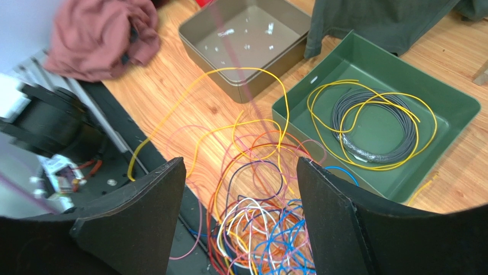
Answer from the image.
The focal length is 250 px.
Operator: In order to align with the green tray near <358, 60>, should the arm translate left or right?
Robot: right
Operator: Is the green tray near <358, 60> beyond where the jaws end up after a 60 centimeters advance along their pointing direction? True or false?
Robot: false
